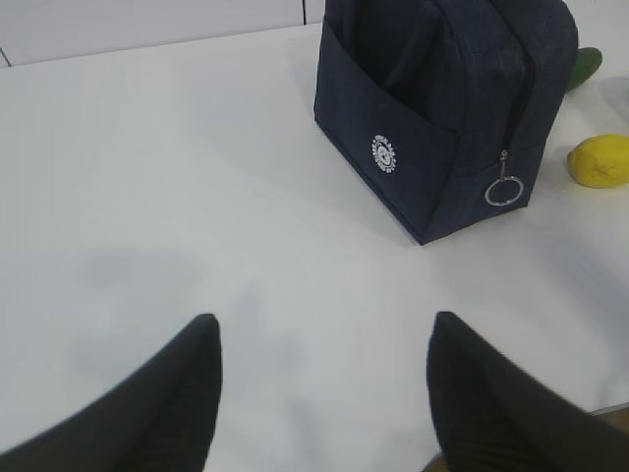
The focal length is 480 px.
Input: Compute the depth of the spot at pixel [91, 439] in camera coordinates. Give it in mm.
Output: 69 millimeters, roughly.
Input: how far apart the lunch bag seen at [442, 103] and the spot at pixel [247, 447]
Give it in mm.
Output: They're about 283 millimeters apart.
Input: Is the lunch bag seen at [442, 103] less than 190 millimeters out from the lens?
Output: no
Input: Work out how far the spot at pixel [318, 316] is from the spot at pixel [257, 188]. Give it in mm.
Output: My estimate is 160 millimeters.
